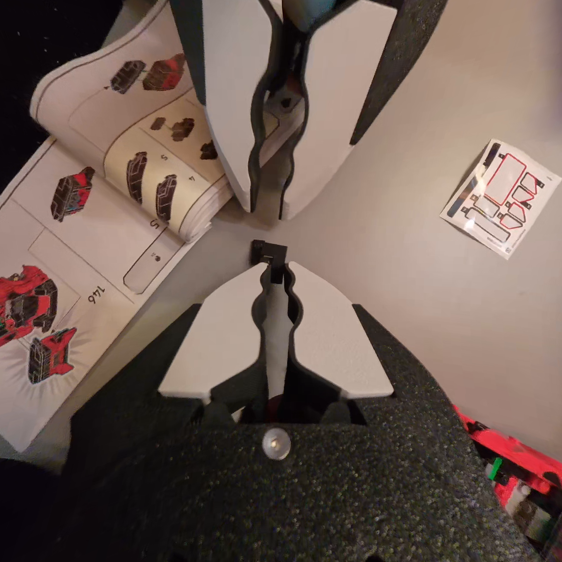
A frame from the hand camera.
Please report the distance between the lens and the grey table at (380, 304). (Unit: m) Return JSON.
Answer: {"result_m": 0.157}
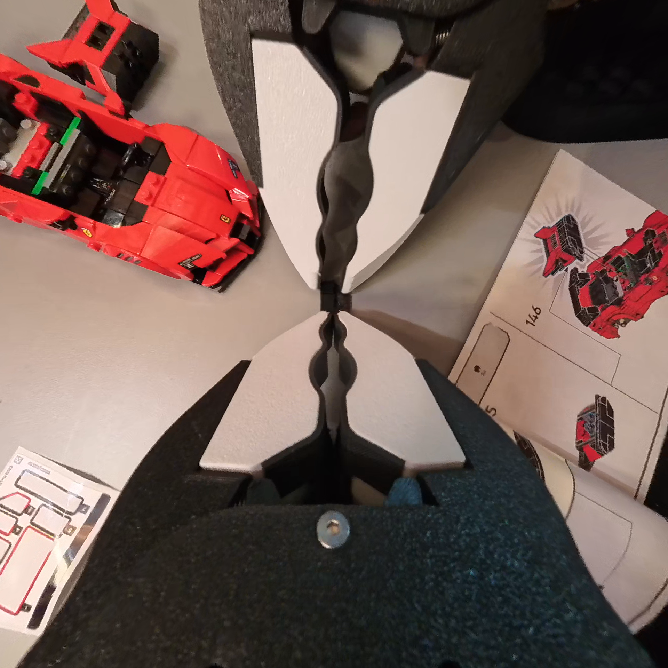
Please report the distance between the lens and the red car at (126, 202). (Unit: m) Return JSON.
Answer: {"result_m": 0.129}
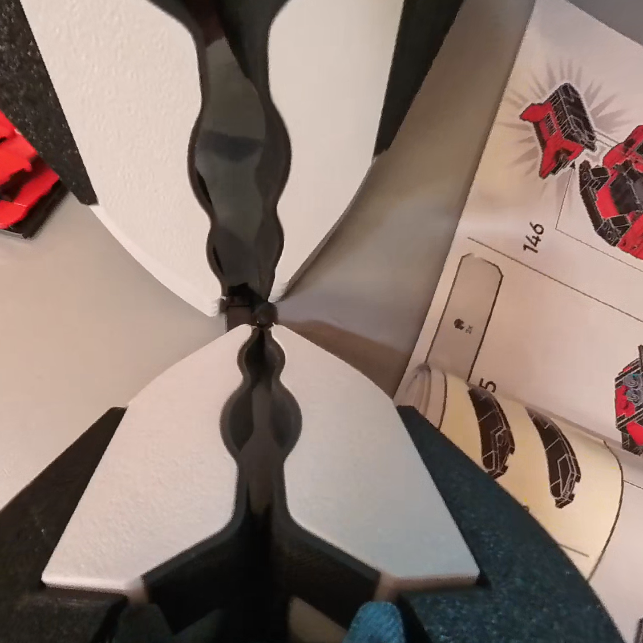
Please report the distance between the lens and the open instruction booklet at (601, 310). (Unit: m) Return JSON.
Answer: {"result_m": 0.190}
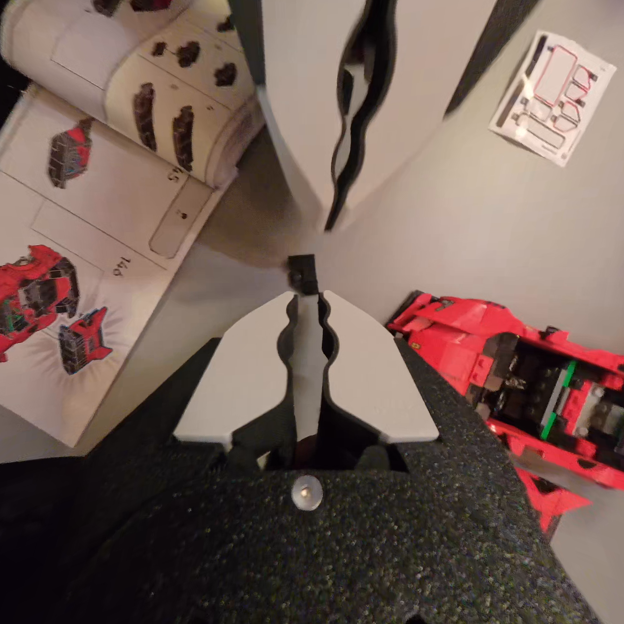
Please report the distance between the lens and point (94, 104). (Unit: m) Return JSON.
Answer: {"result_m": 0.137}
